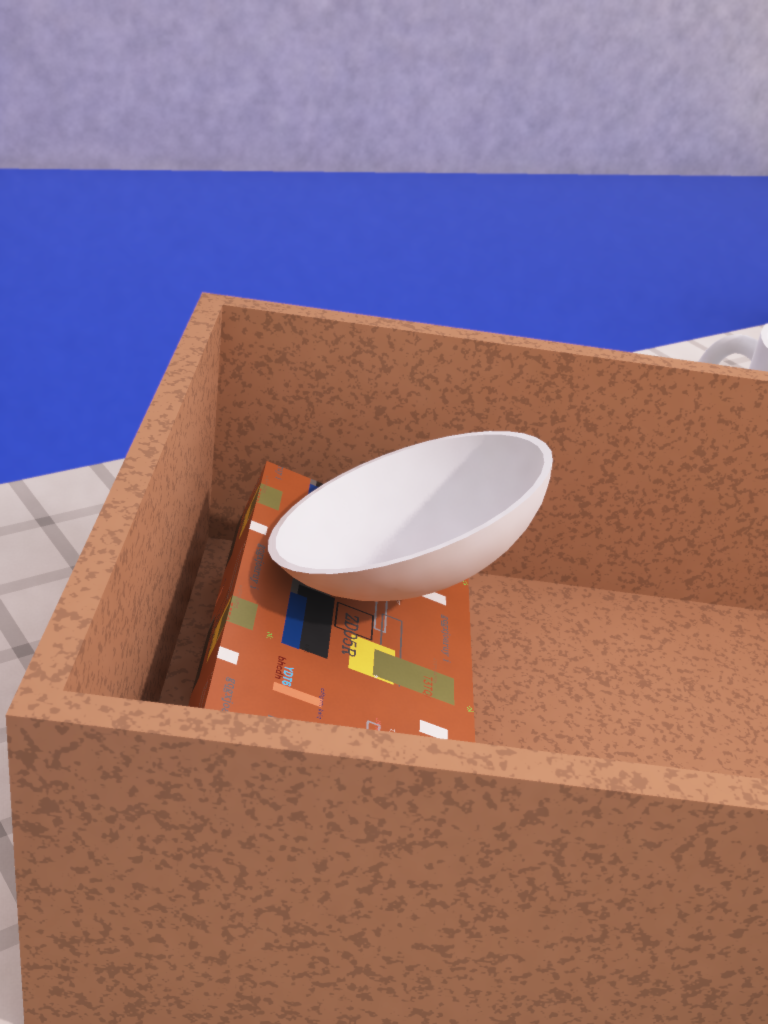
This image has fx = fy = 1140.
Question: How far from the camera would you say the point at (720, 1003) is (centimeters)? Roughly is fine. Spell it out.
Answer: Thirty-one centimetres.

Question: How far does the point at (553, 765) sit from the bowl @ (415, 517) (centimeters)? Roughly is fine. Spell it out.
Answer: Twenty centimetres.

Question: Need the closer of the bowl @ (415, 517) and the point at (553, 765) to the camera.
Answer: The point at (553, 765).

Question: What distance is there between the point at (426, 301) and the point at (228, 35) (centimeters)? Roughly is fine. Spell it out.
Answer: One hundred twelve centimetres.

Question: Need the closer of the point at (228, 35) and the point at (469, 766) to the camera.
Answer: The point at (469, 766).

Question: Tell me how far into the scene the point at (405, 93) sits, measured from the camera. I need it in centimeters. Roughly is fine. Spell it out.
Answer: Three hundred sixty-one centimetres.

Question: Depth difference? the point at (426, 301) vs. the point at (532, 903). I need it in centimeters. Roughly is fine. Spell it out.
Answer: Two hundred fifty-five centimetres.

